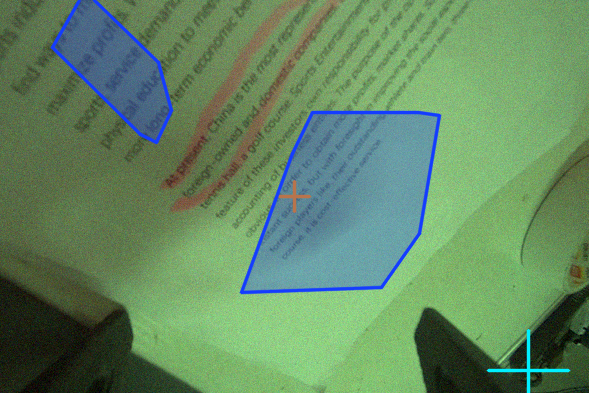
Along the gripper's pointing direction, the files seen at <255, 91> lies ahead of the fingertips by 23mm.
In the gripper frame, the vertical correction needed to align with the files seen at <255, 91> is 68mm up.
